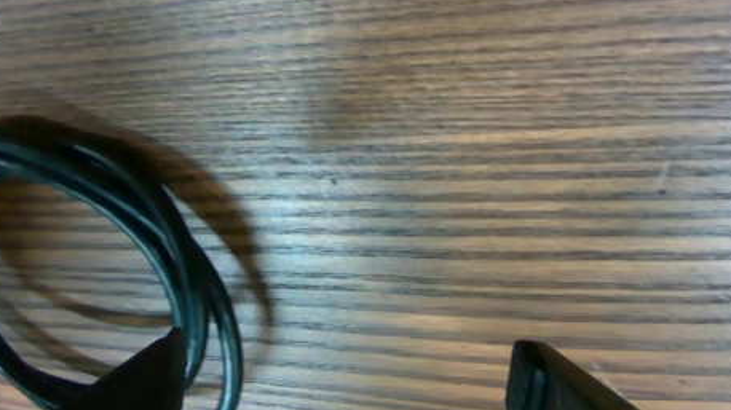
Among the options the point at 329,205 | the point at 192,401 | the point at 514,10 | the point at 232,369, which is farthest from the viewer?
the point at 192,401

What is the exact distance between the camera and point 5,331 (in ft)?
0.604

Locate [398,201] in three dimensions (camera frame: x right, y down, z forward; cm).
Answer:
(0.7, -0.1, 11.6)

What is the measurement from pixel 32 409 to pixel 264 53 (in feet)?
0.650

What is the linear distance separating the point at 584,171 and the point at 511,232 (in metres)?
0.020

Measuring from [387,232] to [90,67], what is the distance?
0.078 meters

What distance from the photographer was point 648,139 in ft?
0.315

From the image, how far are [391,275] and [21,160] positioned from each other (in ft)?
0.304

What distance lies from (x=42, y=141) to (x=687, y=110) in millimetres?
140

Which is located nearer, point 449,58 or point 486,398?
point 449,58

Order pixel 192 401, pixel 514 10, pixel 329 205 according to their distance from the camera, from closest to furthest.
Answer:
pixel 514 10 → pixel 329 205 → pixel 192 401

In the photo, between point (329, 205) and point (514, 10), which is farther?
point (329, 205)

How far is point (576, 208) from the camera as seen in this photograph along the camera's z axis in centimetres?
10.7

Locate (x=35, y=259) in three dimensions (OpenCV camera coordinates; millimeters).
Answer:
(-101, 17, 157)

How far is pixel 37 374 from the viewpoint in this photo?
0.170 m

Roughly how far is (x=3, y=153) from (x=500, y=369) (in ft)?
0.441

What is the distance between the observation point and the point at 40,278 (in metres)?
0.161

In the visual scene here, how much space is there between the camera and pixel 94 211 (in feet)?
0.456

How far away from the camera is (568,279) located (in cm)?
11.8

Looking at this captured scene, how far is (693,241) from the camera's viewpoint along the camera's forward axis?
0.346ft

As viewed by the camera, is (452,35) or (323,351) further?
(323,351)

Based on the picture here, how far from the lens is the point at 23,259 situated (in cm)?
15.8

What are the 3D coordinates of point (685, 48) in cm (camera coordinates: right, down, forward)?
(5.4, -2.6, 8.6)
